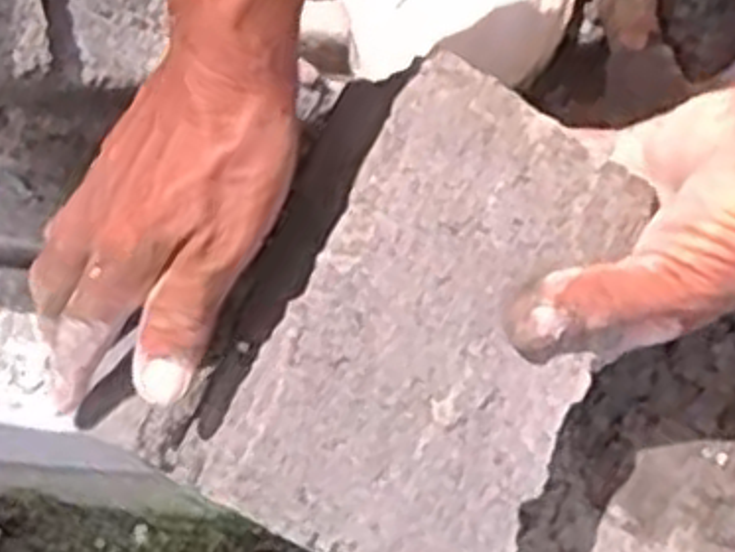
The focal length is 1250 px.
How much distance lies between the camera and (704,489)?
59.7 centimetres

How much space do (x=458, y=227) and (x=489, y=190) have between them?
0.02 meters

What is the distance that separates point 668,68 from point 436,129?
19.7cm

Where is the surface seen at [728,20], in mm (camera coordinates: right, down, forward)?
(168, -121, 613)

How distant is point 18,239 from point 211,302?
185mm

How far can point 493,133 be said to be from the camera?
0.47m

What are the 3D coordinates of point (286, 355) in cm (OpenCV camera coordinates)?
(-2.9, 2.8, 43.9)

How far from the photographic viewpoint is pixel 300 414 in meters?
0.44

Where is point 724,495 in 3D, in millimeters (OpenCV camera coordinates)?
(158, 98, 597)

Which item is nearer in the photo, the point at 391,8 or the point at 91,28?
the point at 91,28

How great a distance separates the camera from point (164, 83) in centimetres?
43.3

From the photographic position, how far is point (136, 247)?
0.44 metres

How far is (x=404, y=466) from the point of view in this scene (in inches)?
18.04

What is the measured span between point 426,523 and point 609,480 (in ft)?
0.50

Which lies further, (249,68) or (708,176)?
(708,176)

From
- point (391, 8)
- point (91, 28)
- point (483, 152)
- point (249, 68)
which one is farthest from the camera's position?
point (391, 8)

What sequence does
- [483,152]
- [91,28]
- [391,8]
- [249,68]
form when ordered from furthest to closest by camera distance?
[391,8], [91,28], [483,152], [249,68]

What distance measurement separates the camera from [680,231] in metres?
0.47

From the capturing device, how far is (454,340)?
46.5 cm

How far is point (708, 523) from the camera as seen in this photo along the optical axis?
0.59 m

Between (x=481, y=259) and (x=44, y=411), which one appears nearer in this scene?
(x=481, y=259)

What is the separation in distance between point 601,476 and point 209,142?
0.26 meters

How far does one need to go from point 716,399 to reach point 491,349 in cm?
18.1
